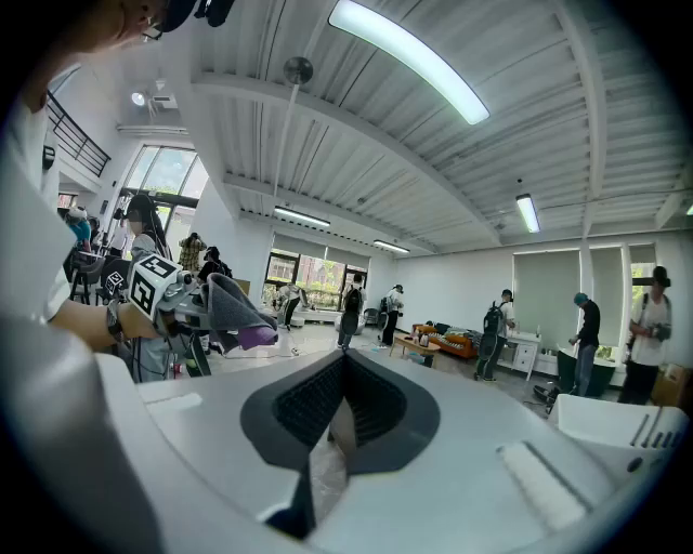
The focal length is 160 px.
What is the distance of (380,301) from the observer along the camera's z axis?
238.26 inches

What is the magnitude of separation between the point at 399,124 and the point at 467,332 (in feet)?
13.953

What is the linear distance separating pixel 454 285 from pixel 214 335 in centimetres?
504.0

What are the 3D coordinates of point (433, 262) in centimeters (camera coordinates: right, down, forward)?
(272.7, -26.8, 482.7)

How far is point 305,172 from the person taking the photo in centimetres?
230.6

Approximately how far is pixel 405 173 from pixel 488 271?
3.294m

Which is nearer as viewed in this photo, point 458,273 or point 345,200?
point 345,200

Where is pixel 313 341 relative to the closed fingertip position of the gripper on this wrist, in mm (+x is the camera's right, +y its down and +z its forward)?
(-743, 1510, 3310)

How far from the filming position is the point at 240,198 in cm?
337.6

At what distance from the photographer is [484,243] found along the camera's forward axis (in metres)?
3.331

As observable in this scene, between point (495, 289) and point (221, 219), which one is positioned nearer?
point (495, 289)

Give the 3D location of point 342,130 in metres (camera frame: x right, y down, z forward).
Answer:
(-0.044, -1.322, 1.261)

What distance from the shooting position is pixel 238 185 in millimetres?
2409

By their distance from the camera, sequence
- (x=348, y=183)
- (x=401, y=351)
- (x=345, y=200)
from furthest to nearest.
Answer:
(x=401, y=351) > (x=345, y=200) > (x=348, y=183)

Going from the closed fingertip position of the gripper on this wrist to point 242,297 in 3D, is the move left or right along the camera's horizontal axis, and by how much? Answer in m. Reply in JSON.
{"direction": "left", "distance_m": 0.159}

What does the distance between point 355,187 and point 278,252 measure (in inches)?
129.45

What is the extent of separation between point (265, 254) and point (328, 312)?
2.719 metres

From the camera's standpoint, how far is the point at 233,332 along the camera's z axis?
8.16 inches

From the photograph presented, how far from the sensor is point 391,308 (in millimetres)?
3682

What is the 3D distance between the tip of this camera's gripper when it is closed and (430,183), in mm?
2297

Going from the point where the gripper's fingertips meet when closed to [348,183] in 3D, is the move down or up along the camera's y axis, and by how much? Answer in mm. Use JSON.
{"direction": "up", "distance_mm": 1468}

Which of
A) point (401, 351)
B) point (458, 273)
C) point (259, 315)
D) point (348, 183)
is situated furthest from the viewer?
point (458, 273)

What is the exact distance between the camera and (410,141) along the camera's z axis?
144.1 cm

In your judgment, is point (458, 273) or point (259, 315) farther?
point (458, 273)

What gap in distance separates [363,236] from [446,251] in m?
2.540

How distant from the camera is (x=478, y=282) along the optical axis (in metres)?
3.529

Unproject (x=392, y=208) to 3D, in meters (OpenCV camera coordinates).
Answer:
(0.873, -1.213, 2.998)
